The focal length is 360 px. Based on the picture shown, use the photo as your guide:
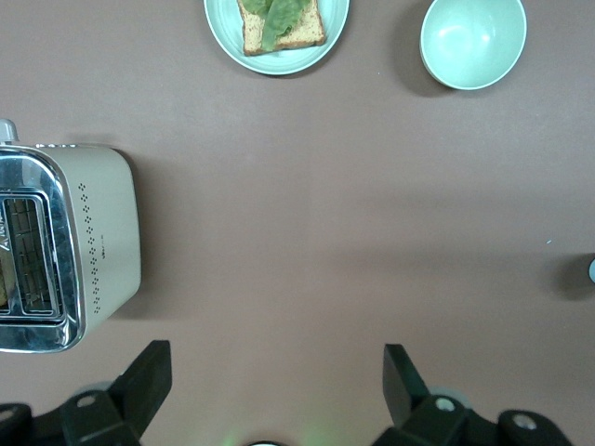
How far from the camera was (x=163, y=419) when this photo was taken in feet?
2.185

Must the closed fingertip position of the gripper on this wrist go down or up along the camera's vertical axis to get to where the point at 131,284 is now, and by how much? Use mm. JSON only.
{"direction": "down", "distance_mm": 27}

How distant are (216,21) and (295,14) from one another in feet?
0.369

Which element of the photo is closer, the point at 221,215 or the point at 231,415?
the point at 221,215

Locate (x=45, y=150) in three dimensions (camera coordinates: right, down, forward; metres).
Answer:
(-0.296, -0.088, 0.414)

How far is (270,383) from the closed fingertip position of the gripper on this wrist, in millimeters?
529

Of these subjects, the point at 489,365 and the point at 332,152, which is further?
the point at 489,365

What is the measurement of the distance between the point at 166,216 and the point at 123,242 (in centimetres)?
8.4

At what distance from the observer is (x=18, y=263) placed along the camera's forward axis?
0.429 meters

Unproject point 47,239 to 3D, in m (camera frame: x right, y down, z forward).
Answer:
(-0.293, 0.014, 0.415)

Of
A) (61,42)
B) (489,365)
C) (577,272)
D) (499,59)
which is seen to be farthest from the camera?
(489,365)

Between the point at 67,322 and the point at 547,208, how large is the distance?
0.705 meters

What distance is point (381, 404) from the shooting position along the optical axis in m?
0.649

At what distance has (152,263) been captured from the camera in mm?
598

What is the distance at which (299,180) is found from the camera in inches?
22.18

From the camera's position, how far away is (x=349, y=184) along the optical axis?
56.3cm

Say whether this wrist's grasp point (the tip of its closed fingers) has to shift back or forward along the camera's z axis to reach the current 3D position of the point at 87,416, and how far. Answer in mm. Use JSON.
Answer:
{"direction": "back", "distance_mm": 65}

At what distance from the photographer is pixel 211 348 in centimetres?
63.1

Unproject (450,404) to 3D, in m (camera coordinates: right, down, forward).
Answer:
(0.043, 0.052, 0.104)

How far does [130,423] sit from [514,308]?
64.6 cm

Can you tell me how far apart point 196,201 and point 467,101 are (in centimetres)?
44.0

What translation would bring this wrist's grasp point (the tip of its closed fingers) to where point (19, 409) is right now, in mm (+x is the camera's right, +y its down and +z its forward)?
(-70, -10, -62)

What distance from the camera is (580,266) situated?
0.585 m

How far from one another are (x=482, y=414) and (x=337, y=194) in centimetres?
48.7

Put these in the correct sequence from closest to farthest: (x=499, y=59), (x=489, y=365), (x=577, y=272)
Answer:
(x=499, y=59), (x=577, y=272), (x=489, y=365)

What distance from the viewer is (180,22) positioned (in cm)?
51.7
